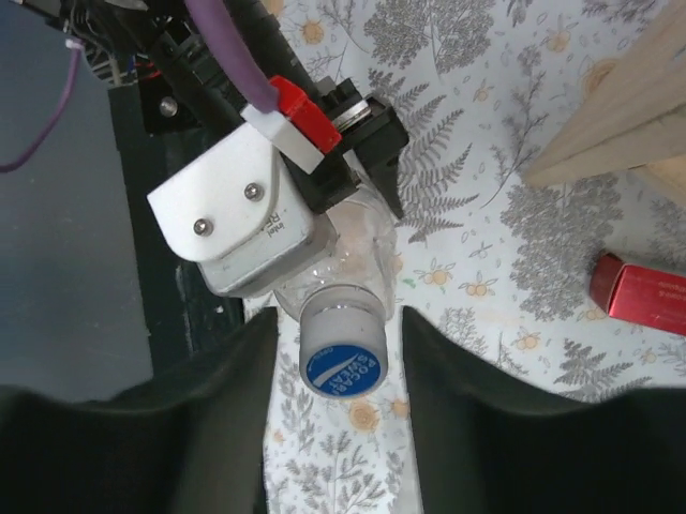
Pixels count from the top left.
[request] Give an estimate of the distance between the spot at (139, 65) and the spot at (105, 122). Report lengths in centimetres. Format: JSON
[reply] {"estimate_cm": 7.5}
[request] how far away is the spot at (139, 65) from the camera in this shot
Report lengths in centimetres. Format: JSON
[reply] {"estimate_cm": 42.1}
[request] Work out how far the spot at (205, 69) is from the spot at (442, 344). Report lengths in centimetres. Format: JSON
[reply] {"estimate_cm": 14.3}
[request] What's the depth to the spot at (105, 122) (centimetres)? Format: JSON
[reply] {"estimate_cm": 44.9}
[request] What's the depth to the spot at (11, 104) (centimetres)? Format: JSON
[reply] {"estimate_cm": 48.2}
